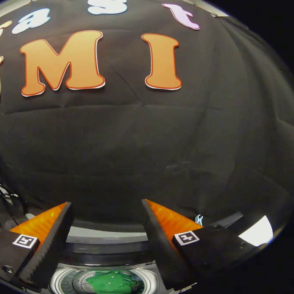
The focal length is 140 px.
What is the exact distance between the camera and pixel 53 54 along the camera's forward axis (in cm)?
34.9

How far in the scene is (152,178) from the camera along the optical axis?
72.6cm

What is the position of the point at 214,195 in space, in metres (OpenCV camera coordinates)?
(0.537, 0.394, 0.900)

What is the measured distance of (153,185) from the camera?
29.74 inches

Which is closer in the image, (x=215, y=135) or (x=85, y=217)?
(x=215, y=135)

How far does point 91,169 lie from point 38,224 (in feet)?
1.949

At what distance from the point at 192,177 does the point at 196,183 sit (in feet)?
0.244

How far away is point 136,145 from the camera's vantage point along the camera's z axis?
62.0cm

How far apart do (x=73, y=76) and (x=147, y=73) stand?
11.55 inches

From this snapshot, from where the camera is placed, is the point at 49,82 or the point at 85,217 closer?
the point at 49,82

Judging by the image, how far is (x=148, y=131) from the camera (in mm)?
602

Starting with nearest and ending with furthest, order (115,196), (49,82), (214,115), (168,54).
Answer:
(49,82) < (168,54) < (214,115) < (115,196)

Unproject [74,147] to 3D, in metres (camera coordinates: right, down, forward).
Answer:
(-0.320, 0.004, 0.566)

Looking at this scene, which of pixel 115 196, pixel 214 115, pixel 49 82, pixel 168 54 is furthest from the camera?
pixel 115 196

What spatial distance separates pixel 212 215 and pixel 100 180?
1.127 m

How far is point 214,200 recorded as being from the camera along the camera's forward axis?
0.933 m

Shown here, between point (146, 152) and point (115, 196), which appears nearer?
point (146, 152)

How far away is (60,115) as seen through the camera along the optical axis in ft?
1.586

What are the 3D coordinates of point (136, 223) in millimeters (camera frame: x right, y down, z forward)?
(-37, 683, 942)

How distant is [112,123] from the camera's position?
552mm

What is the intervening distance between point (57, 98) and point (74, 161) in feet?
1.137

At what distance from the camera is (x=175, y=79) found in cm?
52.7

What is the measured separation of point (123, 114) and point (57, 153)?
15.11 inches
